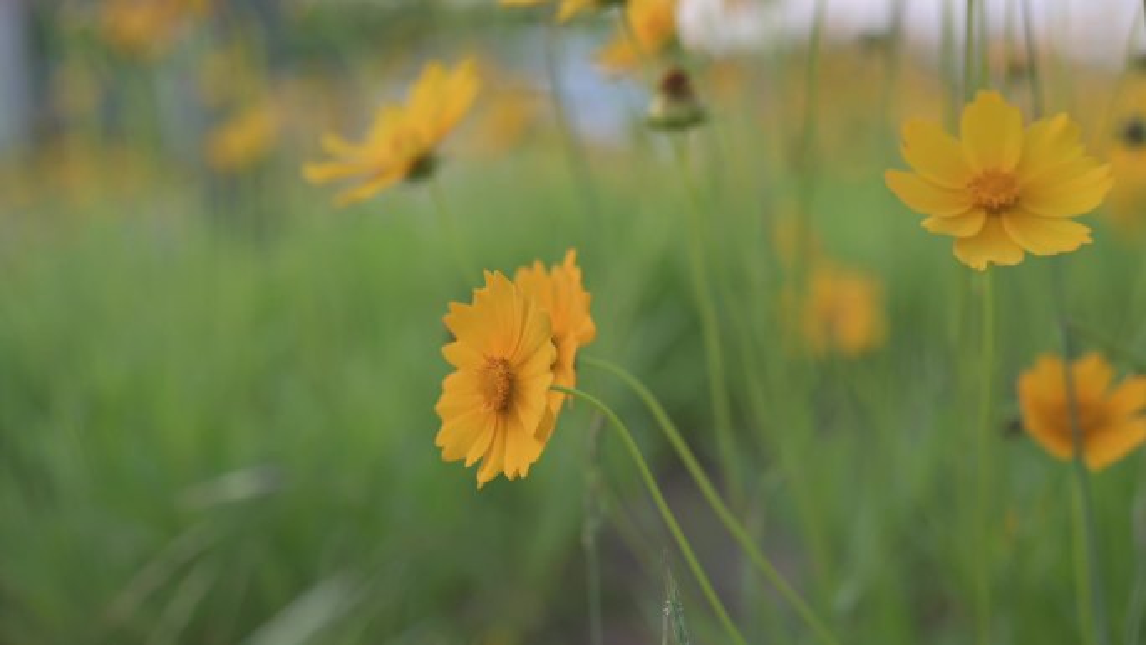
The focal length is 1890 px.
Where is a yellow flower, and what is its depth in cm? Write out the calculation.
Pixel: (1001, 183)
Edge pixels: (888, 171), (1104, 196)
Size in the image = √((1104 − 888)² + (196 − 171)²) = 217 px
True size ≈ 4.9 cm
Depth = focal length × true size / size in the image = 1890 × 4.9 / 217 = 42.7 cm
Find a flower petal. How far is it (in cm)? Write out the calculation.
Pixel: (927, 195)
Edge pixels: (883, 180), (969, 210)
Size in the image = √((969 − 883)² + (210 − 180)²) = 91 px
True size ≈ 2.0 cm
Depth = focal length × true size / size in the image = 1890 × 2.0 / 91 = 41.5 cm
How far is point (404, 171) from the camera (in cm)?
56.9
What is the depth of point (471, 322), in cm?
40.4
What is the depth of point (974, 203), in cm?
42.0
